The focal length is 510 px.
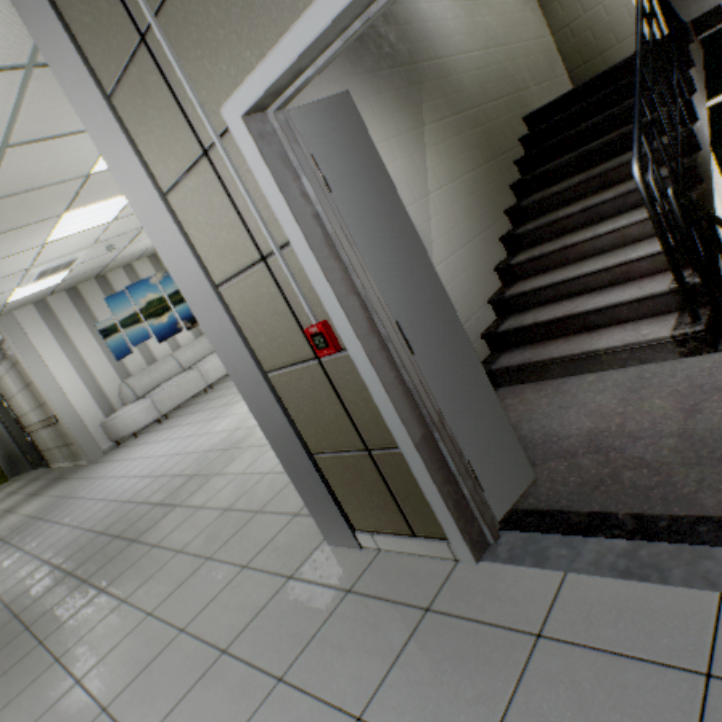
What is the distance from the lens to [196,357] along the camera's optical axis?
11.6 meters

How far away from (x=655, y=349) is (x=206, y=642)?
304cm

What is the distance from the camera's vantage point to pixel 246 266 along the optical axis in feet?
7.57

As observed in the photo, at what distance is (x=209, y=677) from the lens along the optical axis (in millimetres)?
2470

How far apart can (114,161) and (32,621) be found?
12.5ft

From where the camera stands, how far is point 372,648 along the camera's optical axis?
217 centimetres

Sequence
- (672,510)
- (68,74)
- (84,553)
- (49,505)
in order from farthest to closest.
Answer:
(49,505) > (84,553) > (68,74) > (672,510)

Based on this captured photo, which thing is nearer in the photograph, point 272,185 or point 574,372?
point 272,185

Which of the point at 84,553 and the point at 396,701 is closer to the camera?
the point at 396,701

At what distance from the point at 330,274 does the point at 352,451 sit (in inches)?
36.2

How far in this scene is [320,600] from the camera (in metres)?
2.61

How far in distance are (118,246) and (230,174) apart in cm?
788

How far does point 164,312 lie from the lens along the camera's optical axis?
37.8 feet

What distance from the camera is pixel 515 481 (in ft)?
8.57

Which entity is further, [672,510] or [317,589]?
[317,589]

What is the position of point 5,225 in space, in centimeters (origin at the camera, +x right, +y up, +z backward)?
(-371, 141, -509)

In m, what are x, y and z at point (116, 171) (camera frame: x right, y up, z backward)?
(-1.24, 0.96, -2.50)

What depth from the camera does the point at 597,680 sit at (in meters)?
1.64

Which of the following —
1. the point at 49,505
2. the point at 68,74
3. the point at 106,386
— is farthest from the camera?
the point at 106,386

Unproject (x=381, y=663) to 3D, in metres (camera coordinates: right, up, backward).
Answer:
(0.07, -1.19, -2.07)

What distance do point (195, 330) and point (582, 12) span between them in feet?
30.9

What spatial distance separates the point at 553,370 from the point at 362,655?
2281 millimetres

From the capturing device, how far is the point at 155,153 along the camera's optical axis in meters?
2.30
